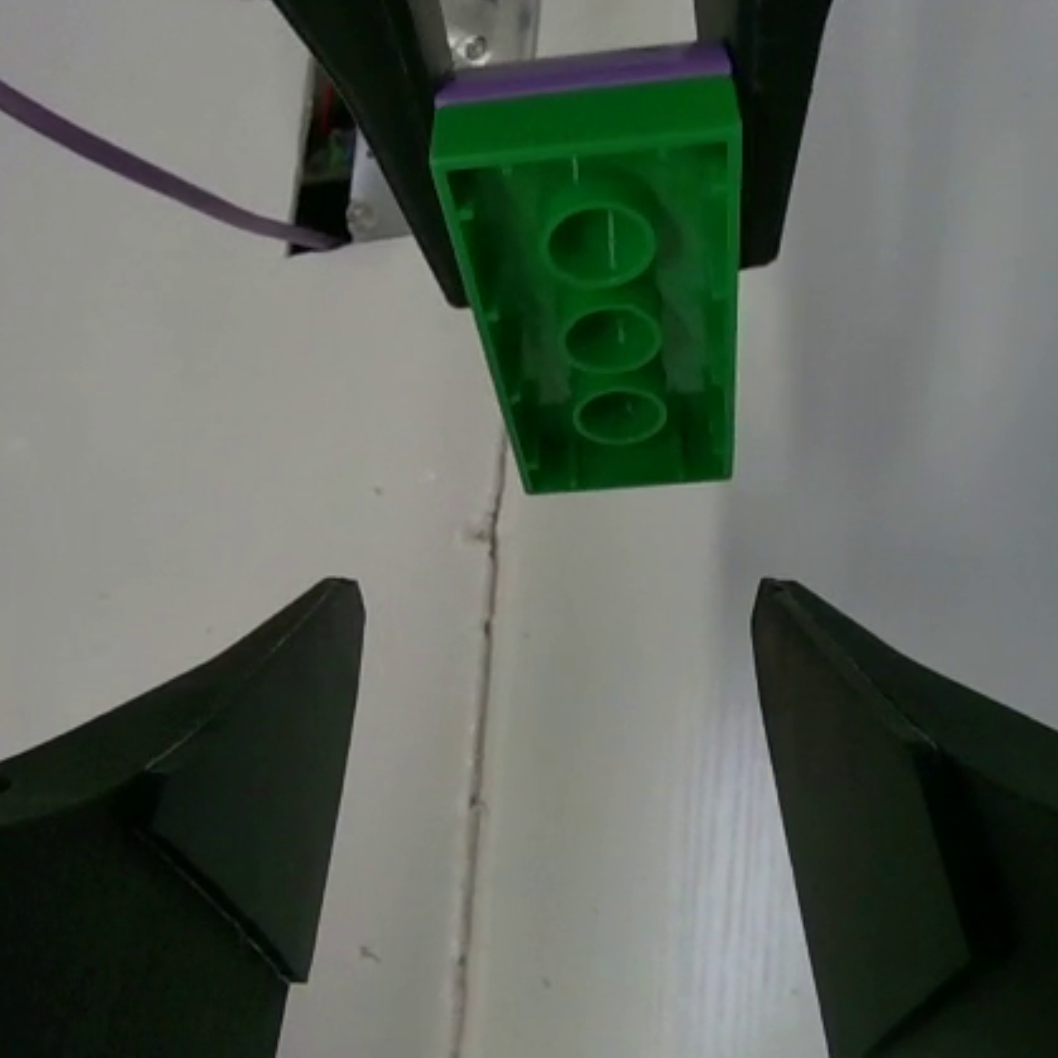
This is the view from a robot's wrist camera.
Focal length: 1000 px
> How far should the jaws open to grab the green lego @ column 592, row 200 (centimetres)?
3.1 centimetres
